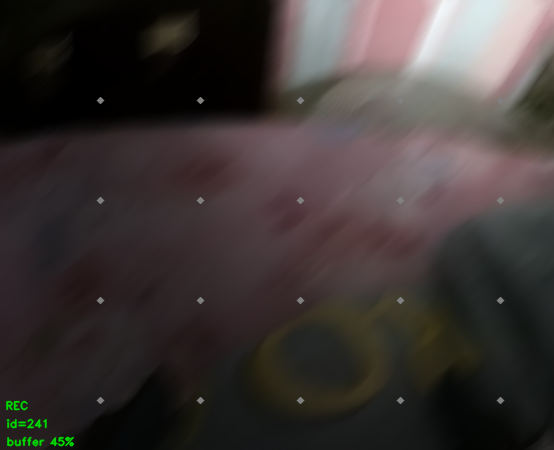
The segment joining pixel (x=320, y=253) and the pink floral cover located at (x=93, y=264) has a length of 11cm.
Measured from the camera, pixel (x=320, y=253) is 18cm away.
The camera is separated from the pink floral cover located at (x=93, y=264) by 16cm.
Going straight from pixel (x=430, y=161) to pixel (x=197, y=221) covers 15cm.
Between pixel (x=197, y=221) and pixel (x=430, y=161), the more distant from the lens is pixel (x=430, y=161).
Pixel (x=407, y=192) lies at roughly 21cm from the camera.
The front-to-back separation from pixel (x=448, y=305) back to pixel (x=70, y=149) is 4cm.
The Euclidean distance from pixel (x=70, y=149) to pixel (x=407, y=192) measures 21cm.
